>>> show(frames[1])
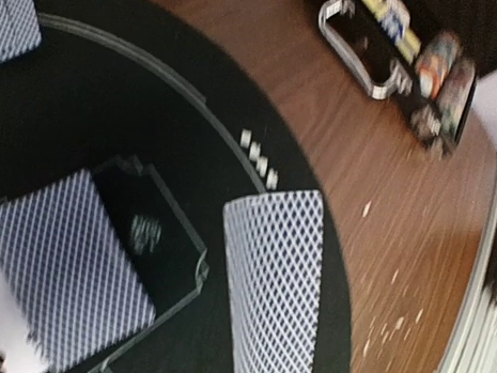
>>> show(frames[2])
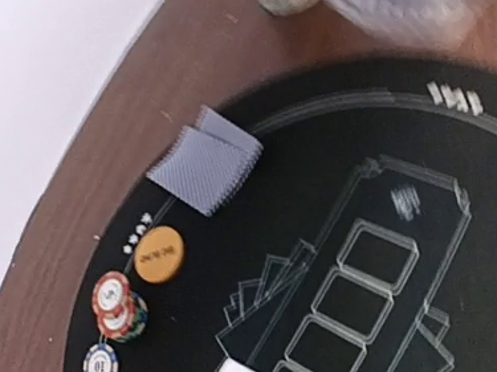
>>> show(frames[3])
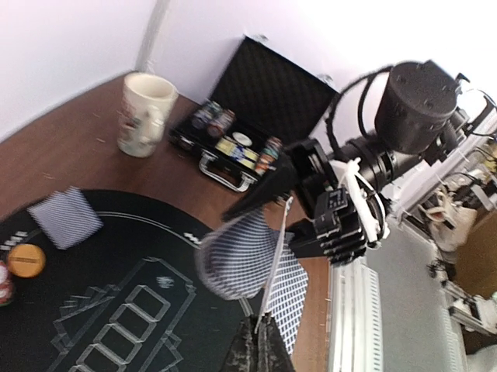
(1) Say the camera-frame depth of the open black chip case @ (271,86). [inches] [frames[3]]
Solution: 25.9 inches
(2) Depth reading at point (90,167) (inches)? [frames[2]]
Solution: 18.8 inches
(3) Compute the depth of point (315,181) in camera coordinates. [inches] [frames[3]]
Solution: 8.1 inches
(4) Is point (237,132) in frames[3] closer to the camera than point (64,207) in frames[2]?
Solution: no
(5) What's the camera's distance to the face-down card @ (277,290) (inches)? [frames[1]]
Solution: 4.3 inches
